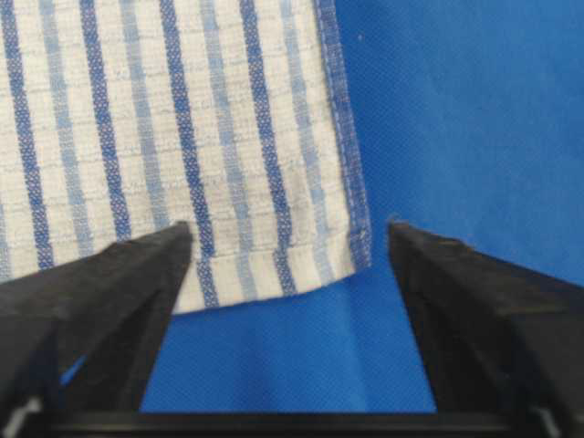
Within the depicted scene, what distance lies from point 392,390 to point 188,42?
141 millimetres

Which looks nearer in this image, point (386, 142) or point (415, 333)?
point (415, 333)

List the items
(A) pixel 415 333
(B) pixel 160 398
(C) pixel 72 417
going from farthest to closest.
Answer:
(B) pixel 160 398 > (A) pixel 415 333 > (C) pixel 72 417

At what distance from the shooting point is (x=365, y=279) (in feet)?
0.67

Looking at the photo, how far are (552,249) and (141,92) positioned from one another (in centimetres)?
15.4

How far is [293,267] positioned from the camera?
202 millimetres

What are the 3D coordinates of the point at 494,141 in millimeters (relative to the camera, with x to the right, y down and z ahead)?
(74, -26, 203)

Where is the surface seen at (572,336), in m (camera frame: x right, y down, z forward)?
(0.045, 0.019, 0.089)

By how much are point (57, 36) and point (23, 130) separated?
0.114 ft

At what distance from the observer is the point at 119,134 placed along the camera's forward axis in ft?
0.66

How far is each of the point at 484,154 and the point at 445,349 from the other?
9.5 cm

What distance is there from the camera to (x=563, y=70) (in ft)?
0.67

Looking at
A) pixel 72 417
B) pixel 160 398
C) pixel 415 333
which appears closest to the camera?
pixel 72 417

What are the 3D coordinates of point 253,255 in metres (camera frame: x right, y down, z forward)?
(-0.010, 0.014, 0.202)

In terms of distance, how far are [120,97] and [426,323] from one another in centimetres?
12.8

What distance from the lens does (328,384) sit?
0.20 meters

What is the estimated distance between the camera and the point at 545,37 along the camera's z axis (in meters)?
0.20

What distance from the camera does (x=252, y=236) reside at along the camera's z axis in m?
0.20

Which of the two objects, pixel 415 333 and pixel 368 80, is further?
pixel 368 80

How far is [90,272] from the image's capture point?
11.7 centimetres

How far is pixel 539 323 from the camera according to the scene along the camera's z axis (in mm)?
91

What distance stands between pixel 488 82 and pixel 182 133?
10.9 centimetres
